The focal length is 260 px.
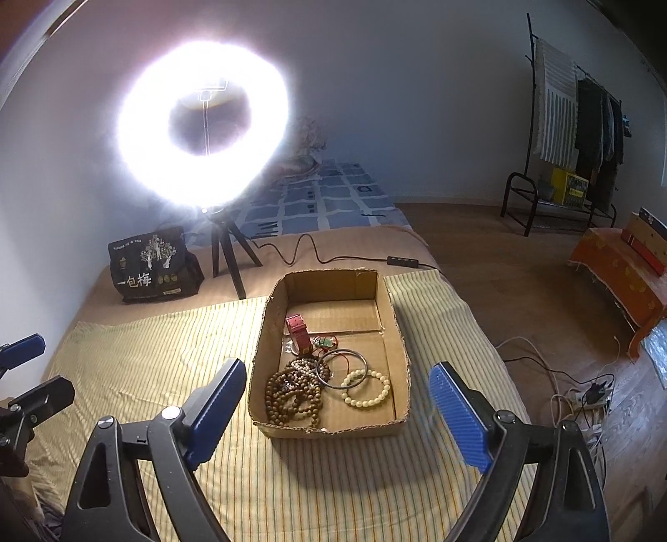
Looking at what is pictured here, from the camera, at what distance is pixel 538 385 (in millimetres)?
585

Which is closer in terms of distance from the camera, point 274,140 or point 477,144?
point 274,140

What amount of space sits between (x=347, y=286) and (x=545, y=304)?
1.020 meters

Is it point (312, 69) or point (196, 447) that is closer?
point (196, 447)

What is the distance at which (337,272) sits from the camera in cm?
42.7

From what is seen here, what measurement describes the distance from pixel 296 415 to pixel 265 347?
9.8 centimetres

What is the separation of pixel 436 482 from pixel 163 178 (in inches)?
23.41

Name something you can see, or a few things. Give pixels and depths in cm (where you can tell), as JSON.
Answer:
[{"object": "switch", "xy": [402, 262], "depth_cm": 54.4}, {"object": "open cardboard box", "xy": [394, 331], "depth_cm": 33.6}, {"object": "dark bangle", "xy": [342, 369]}, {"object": "red watch", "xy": [298, 329], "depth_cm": 33.3}, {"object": "pale bead bracelet", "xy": [367, 388]}]

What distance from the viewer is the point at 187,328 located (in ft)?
1.368

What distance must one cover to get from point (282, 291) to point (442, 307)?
279 mm

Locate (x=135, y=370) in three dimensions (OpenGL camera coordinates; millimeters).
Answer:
(-354, -144, -335)

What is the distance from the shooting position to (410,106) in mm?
1338

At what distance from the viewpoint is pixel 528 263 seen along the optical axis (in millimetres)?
1121

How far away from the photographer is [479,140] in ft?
4.785

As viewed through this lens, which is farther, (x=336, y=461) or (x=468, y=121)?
(x=468, y=121)

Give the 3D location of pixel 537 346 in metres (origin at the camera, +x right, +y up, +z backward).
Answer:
(0.739, -0.209, -0.704)

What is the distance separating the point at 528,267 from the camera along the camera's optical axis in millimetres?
1096

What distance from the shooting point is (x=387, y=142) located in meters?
1.501
